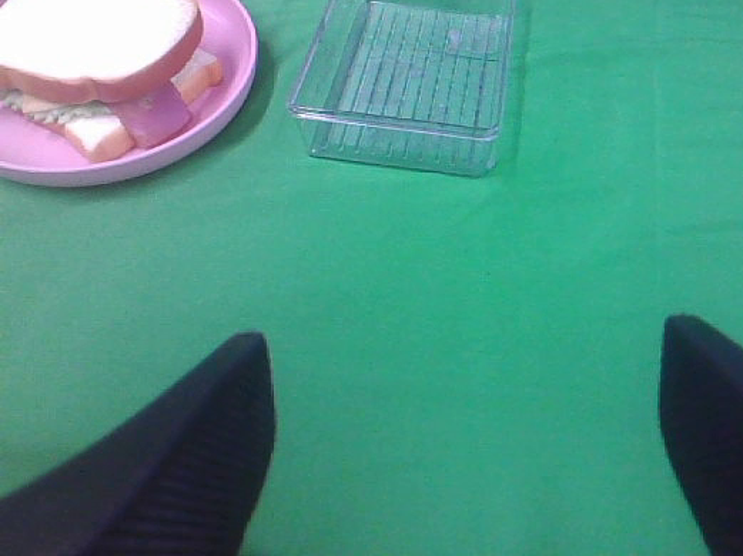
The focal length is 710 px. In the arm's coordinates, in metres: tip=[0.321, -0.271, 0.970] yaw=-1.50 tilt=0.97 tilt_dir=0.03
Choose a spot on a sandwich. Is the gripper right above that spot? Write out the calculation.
Sandwich: at (100, 49)
Going straight down, the gripper lands: below the image
Offset right in the image ≈ -0.201 m
Offset up in the image ≈ 0.283 m
Image right, in the arm's axes = (cos(yaw), sin(yaw)) = (cos(-1.50), sin(-1.50)) = (0.071, -0.997)
Image up, in the arm's axes = (-sin(yaw), cos(yaw)) = (0.997, 0.071)
Move = offset right × image right + offset up × image up = -0.201 × (0.071, -0.997) + 0.283 × (0.997, 0.071) = (0.268, 0.220) m
Goal = tip + move = (0.321, -0.271) + (0.268, 0.220) = (0.589, -0.051) m
Distance to move = √(0.268² + 0.220²) = 0.347 m
Lined up (within 0.02 m)? 0.347 ≥ 0.02, so no
